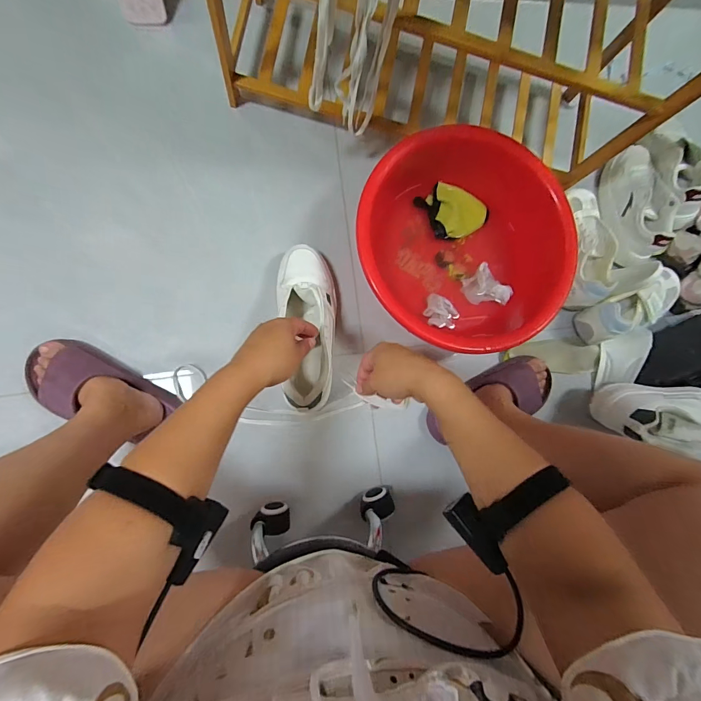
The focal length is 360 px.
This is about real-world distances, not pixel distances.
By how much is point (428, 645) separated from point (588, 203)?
2.636 feet

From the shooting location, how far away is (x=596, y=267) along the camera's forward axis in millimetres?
725

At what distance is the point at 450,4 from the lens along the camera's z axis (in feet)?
1.638

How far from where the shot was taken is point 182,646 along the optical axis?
1.010ft

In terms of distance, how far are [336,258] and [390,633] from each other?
588 millimetres

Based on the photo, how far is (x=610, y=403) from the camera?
0.670 metres

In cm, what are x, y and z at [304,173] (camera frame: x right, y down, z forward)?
(-9.2, -35.5, 73.0)

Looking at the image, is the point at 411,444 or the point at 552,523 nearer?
the point at 552,523

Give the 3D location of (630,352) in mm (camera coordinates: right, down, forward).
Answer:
(569, 4, 736)

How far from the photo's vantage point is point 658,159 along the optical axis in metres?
0.748

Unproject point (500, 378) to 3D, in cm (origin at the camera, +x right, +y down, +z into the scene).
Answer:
(26.8, 5.0, 64.8)

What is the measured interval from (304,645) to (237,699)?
0.187 feet

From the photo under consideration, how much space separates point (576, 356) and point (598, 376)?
0.072 metres

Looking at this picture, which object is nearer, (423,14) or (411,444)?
(423,14)

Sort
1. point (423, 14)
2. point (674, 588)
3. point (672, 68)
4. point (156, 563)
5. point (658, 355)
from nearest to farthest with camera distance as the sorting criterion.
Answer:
point (156, 563)
point (674, 588)
point (423, 14)
point (658, 355)
point (672, 68)

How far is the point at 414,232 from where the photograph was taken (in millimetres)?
713

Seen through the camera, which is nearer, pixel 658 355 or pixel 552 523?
pixel 552 523

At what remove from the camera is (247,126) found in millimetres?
739

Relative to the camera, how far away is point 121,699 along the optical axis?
0.196 metres

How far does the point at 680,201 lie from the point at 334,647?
0.949m

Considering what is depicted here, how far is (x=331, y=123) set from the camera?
0.720 m

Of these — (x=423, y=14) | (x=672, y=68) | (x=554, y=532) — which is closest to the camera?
(x=554, y=532)

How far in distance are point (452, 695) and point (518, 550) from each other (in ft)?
0.391
